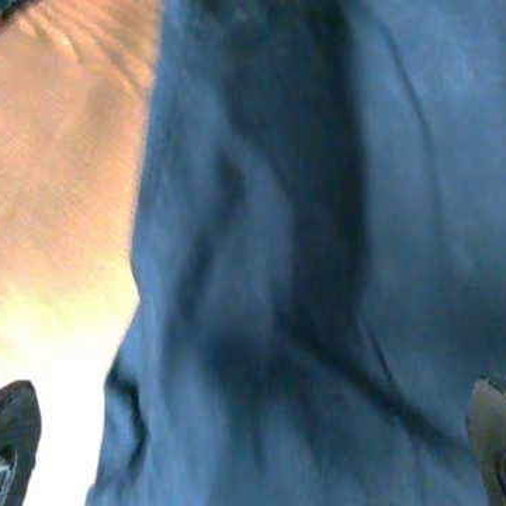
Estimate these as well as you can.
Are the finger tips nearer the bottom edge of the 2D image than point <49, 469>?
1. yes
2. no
2.
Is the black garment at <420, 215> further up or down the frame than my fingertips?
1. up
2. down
1.
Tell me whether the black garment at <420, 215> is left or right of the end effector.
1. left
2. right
2.
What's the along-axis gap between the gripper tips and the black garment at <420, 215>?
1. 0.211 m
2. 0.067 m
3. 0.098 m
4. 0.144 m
4.
